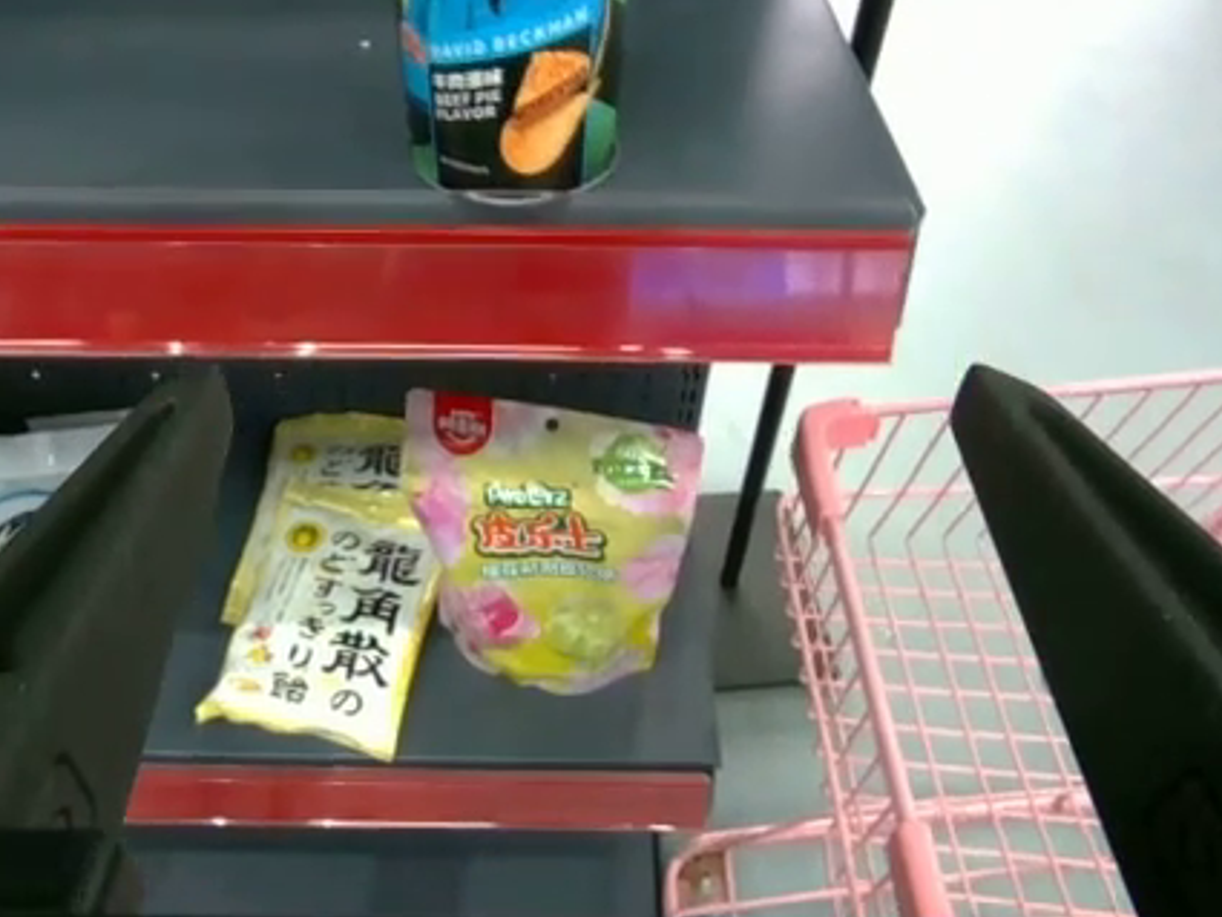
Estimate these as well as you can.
1. Set the gripper width for the yellow bag near (329, 605): how wide is it? Report lengths in centimetres.
11.8
2. Q: distance between the pink cart near (915, 866) and the yellow bag near (329, 605)? Report lengths in centimetres.
40.5
3. Looking at this photo, what's the depth of the pink cart near (915, 866)? Report lengths in centimetres.
34.7
4. camera to the yellow bag near (329, 605) distance pls
Report lengths in centimetres.
64.2
